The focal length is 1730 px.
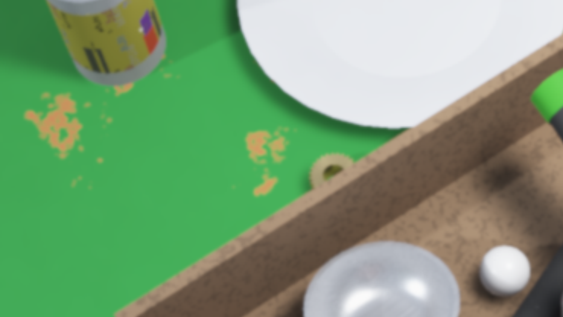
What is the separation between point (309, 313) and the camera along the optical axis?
0.97m

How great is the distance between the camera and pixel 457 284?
1016 mm

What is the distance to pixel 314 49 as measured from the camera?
1.11 m

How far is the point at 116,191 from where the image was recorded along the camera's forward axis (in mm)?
1084

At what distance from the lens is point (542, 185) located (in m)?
1.04

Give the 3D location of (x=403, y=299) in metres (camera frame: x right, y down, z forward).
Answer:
(0.071, 0.081, 0.996)

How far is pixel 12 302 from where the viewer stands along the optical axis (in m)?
1.05

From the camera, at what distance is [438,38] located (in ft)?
3.62

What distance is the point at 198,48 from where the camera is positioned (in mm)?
1130
